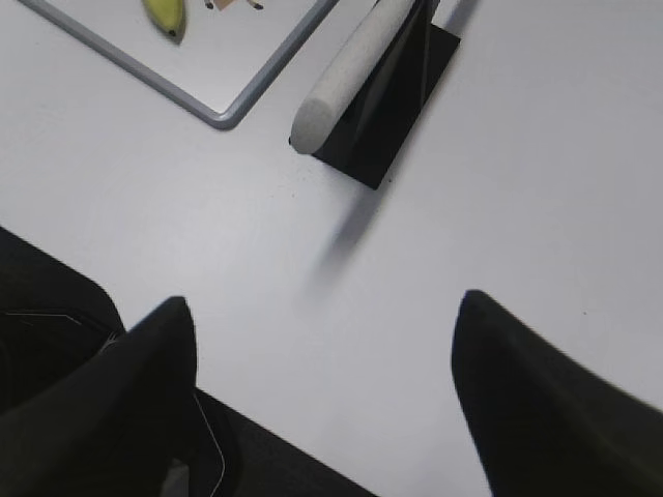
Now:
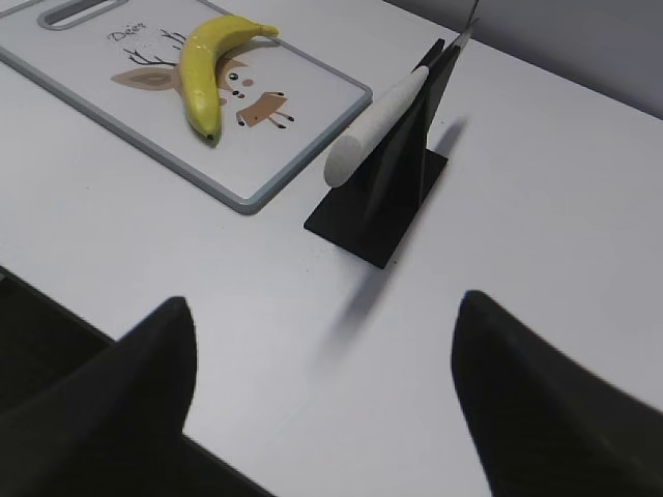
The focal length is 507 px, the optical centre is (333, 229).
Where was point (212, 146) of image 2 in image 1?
[176, 43]
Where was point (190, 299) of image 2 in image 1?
[169, 238]
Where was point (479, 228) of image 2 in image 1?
[487, 131]
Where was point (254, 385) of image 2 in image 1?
[241, 326]
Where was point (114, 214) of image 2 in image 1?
[76, 140]
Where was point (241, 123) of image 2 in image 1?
[210, 5]
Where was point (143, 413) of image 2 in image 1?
on the gripper
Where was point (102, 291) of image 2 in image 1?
[77, 233]
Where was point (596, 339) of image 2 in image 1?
[598, 258]
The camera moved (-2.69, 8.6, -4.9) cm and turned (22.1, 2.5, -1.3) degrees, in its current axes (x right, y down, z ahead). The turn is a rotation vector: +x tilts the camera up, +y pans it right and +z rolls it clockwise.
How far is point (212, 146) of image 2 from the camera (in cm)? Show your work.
Match in image 1: (176, 43)
Lens distortion: small
With the camera's turn undone = (176, 43) rotated by (-22.1, -2.5, 1.3) degrees = (164, 242)
Parallax in y = 242 - 146 = 96 px
Pixels from centre = 242 - 229 = 13 px
Depth = (focal length * move down - pixels from centre * move ahead) / parallax = (507 * 8.6 - 13 * (-4.9)) / 96 = (4360.2 - (-63.7)) / 96 = 4423.9 / 96 = 46.1 cm
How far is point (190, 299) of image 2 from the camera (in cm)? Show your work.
Match in image 1: (169, 238)
Lens distortion: small
With the camera's turn undone = (169, 238) rotated by (-22.1, -2.5, 1.3) degrees = (126, 443)
Parallax in y = 443 - 299 = 144 px
Pixels from centre = 443 - 229 = 214 px
Depth = (focal length * move down - pixels from centre * move ahead) / parallax = (507 * 8.6 - 214 * (-4.9)) / 144 = (4360.2 - (-1048.6)) / 144 = 5408.8 / 144 = 37.6 cm
